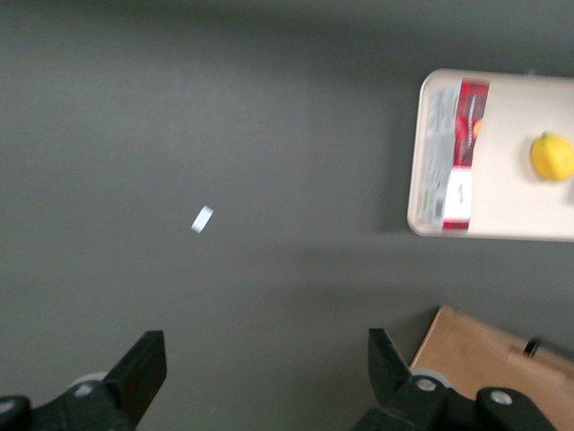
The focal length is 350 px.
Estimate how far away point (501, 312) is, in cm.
63.1
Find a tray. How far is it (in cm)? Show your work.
Pixel: (511, 212)
Edges: (490, 237), (496, 73)
Size in the image = √((496 - 490)² + (237 - 73)²) = 164 px
Real size ≈ 27.3 cm
Depth = focal length · real size / size in the image = 350 · 27.3 / 164 = 58.3 cm
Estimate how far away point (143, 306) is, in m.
0.58
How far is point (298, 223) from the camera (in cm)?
58.1
